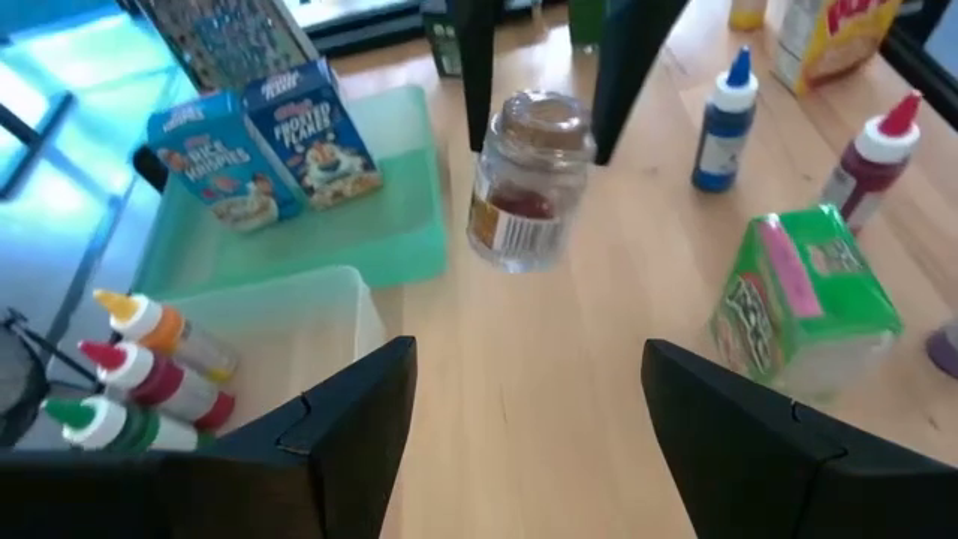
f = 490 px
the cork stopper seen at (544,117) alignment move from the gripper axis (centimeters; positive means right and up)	1, 5
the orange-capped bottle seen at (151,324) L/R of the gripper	left
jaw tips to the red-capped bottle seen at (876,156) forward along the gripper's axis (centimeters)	20
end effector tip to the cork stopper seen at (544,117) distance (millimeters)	84
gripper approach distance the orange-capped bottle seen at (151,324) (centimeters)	20
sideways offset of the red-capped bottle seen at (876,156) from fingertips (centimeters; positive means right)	23
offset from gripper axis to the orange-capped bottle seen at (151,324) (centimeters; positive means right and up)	-24, -9
